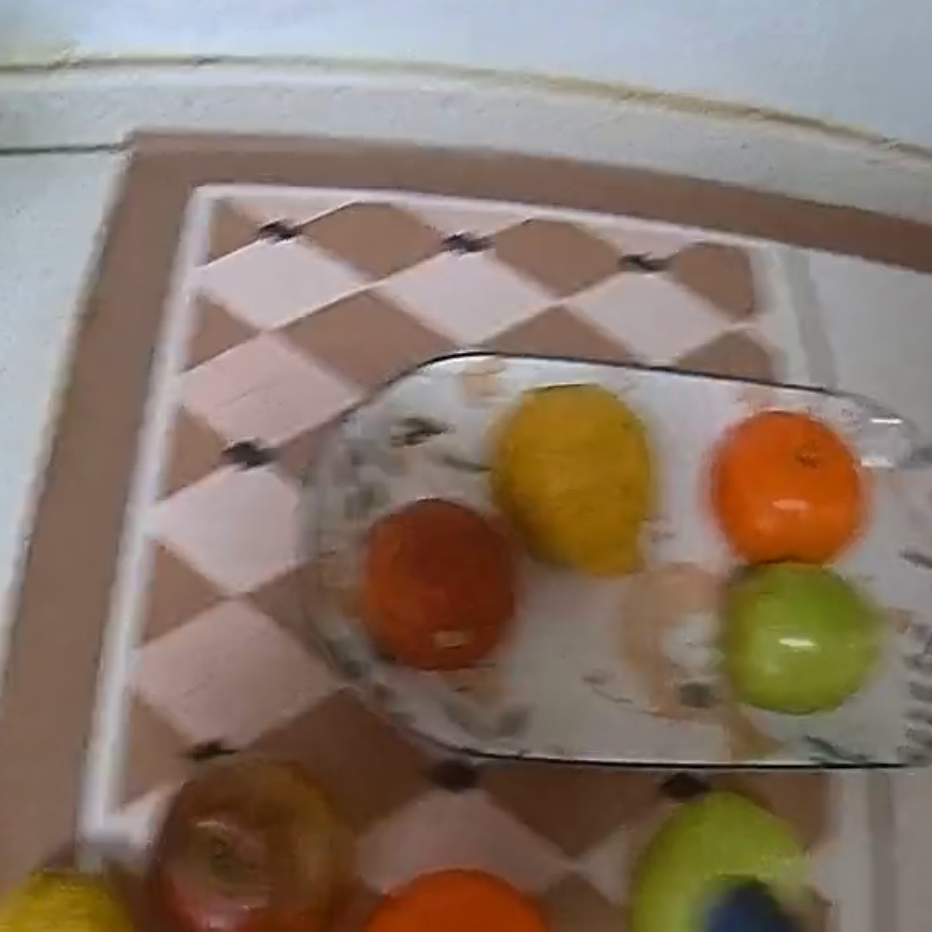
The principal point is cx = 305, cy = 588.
**Give me the signed offset of the lemon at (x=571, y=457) from the camera along each of the axes x right, y down, z forward, in centimetres.**
[8.1, -4.8, 31.2]

**How is the green apple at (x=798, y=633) positioned relative to the camera? Give its x, y, z in centimetres, where the axes are x right, y down, z forward.**
[15.6, 0.9, 30.0]

